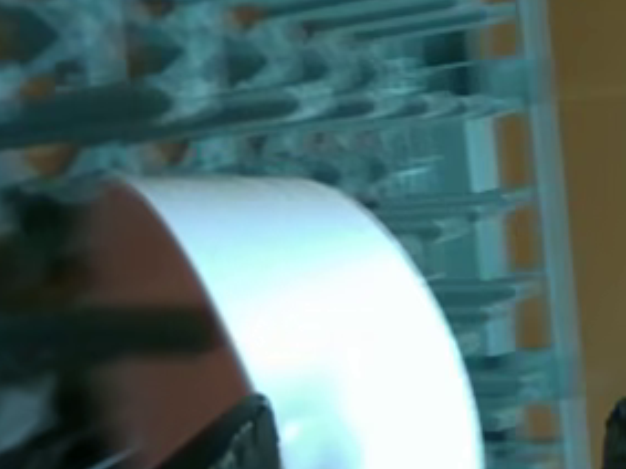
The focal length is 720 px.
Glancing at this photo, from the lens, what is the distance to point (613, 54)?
61.7 centimetres

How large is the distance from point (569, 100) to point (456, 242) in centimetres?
27.7

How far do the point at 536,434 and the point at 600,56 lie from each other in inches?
14.21

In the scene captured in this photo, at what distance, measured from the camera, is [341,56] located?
14.59 inches

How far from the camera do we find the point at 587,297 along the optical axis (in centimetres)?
62.5

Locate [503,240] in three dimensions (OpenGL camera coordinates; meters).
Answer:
(0.119, -0.004, -0.438)

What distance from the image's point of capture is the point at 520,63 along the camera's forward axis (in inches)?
16.55

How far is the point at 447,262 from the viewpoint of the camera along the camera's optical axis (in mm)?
446

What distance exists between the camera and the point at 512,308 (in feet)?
1.448

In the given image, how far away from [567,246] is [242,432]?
59.8 cm

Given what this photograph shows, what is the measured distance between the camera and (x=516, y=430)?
0.453 meters

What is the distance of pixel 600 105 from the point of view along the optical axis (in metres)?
0.622

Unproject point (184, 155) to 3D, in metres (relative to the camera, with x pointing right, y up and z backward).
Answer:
(-0.047, 0.030, -0.282)

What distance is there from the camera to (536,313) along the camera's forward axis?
0.440 metres

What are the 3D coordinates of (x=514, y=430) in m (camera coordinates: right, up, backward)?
(0.129, -0.125, -0.454)
